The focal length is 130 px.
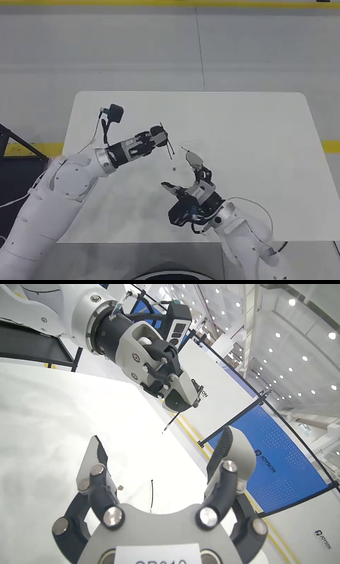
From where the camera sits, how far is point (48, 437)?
0.257m

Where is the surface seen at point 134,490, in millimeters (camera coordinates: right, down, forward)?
(-75, 162, 304)

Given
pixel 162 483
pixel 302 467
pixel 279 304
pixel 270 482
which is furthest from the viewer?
pixel 279 304

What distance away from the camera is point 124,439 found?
38.4 centimetres

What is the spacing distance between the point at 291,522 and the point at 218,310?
6.545 m

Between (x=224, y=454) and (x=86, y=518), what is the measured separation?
0.261 m

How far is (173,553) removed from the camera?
50mm

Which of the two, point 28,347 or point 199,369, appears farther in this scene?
point 199,369

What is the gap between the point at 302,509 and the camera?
1501mm

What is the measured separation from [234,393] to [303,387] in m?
6.011

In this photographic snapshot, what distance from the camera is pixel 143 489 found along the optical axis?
32.2 centimetres

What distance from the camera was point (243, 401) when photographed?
163.8cm

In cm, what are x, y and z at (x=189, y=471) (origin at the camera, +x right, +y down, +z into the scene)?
(8.5, 19.1, 49.0)

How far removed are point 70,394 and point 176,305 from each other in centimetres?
34.5

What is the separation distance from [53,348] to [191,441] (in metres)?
1.704

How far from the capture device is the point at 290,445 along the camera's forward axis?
1495mm

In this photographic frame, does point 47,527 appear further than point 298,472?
No

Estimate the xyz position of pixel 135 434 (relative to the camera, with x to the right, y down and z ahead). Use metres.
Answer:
(-0.104, 0.043, 0.429)

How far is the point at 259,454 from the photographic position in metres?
1.662

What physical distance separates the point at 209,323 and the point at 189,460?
668.9 cm

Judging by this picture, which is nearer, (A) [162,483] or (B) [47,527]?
(B) [47,527]

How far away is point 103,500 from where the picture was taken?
0.066 m

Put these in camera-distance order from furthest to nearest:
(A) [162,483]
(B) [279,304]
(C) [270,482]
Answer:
(B) [279,304] → (C) [270,482] → (A) [162,483]
